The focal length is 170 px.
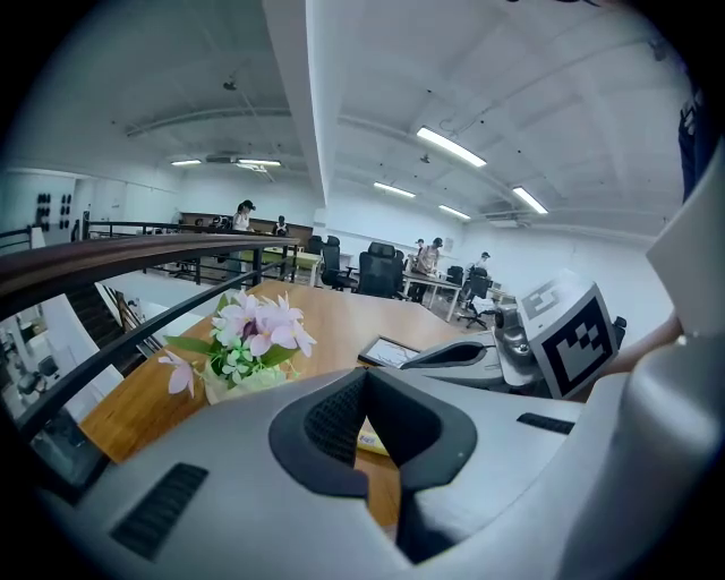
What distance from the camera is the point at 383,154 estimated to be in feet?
11.68

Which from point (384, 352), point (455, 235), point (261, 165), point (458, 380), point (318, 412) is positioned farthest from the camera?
point (455, 235)

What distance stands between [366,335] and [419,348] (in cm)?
18.7

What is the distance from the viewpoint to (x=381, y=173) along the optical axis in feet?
14.88

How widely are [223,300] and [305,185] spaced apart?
6.11 metres

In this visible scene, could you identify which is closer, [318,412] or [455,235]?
[318,412]

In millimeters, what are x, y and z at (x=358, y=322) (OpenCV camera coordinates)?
(-17, 136, 667)

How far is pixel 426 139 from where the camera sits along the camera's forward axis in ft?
8.72

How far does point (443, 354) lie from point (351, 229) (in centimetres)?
562.3

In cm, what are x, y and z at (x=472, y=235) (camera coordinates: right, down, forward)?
(419.3, -202.4, 573.2)

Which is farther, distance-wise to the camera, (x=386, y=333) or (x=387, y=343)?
(x=386, y=333)

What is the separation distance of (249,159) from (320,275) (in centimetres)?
402.6

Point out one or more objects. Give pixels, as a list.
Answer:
- knife [373,441]

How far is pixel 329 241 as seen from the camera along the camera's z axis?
295.5cm

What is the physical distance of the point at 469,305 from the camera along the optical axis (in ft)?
10.90

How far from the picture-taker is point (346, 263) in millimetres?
5334

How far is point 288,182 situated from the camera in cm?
484.8

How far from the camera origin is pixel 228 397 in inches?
6.70
